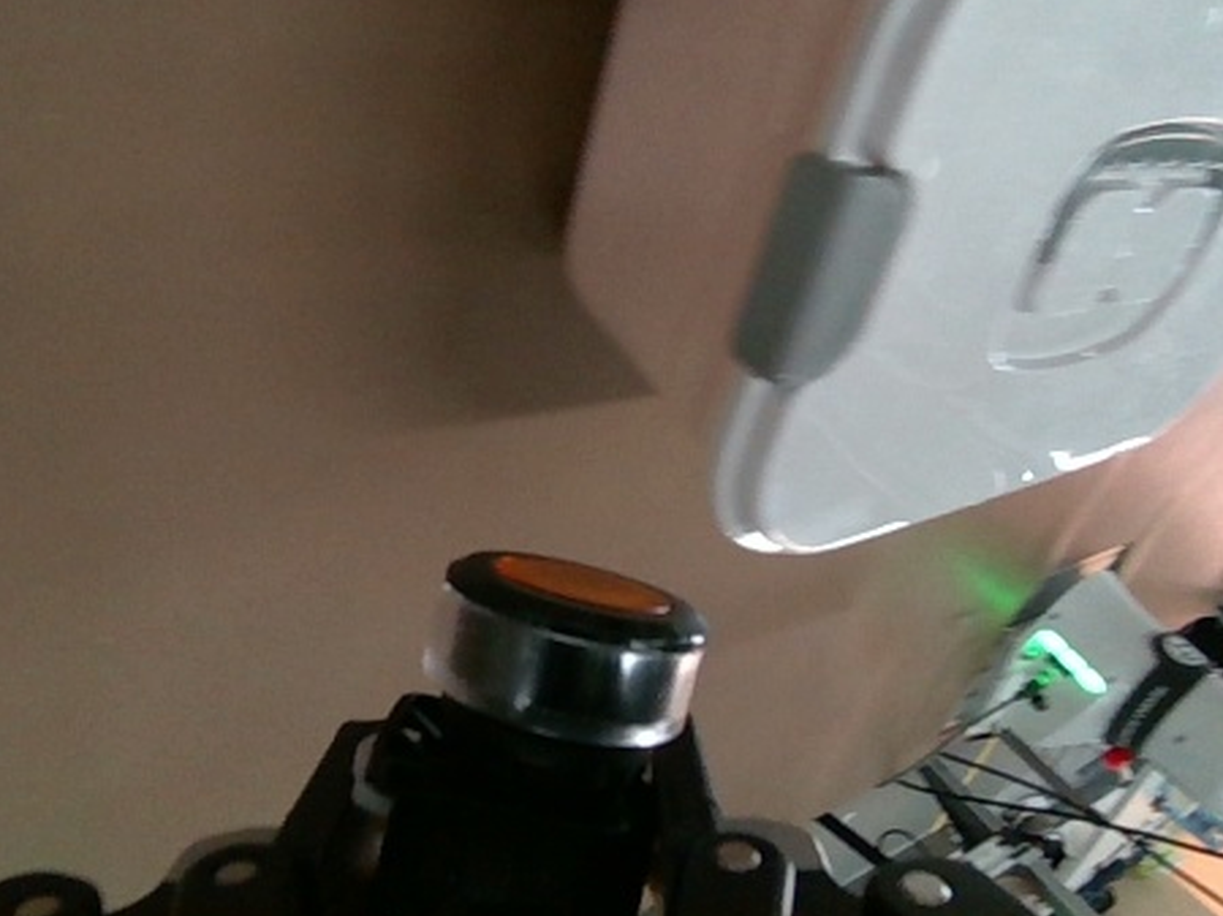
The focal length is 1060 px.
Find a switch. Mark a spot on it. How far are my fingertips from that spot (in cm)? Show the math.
Where the fingertips would meet: pixel (518, 774), depth ≈ 16.4 cm
Switch: pixel (553, 721), depth ≈ 13.0 cm
Ahead = object depth - fingertip depth = 13.0 - 16.4 = -3.4 cm
Right of the fingertips ≈ 0.6 cm
Down from the fingertips ≈ -2.0 cm
Distance = √(ahead² + right² + down²) = √((-3.4)² + 0.6² + (-2.0)²) = 4.0 cm
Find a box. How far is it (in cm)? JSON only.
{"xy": [1012, 226], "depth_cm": 32.2}
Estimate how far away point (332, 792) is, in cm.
13.7
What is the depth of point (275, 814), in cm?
53.7
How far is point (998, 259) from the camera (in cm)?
33.0
